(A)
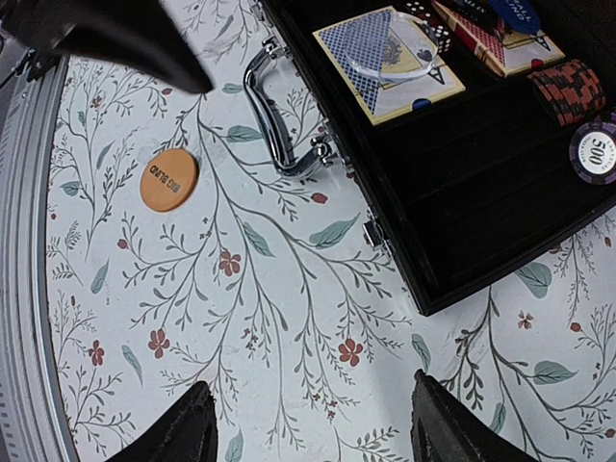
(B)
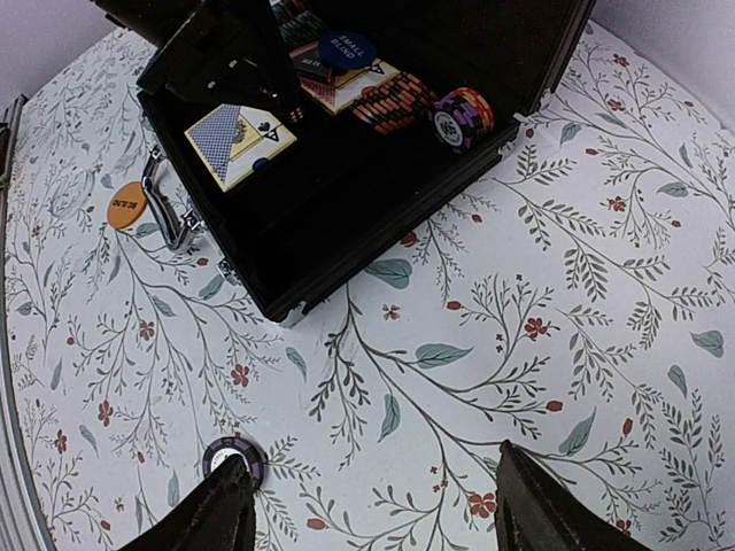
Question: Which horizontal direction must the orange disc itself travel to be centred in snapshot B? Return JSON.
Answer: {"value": "right"}

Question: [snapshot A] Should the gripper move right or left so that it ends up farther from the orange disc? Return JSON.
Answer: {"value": "right"}

